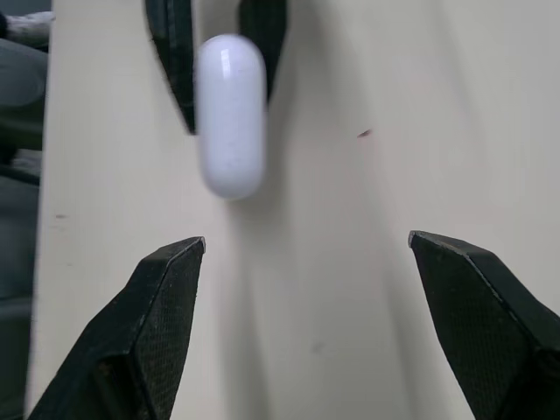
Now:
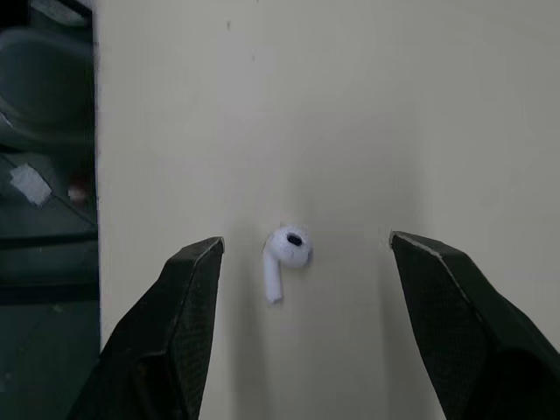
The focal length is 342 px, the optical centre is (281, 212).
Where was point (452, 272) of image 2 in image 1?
on the gripper
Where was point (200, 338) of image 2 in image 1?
on the gripper
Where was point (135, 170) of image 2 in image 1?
out of view
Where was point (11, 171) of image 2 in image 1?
out of view
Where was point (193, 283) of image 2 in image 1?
on the gripper
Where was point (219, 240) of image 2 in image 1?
on the gripper
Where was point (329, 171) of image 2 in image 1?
out of view
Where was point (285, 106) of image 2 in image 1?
out of view
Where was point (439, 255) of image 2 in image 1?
on the gripper
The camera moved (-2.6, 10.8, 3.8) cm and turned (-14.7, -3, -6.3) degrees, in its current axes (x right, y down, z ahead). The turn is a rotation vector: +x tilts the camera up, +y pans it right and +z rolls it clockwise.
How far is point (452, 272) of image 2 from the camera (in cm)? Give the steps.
Match in image 1: it moves with the camera, so can't triangulate
Depth ≈ 7.0 cm
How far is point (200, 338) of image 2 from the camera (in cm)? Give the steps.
Match in image 1: it moves with the camera, so can't triangulate
Depth ≈ 7.6 cm
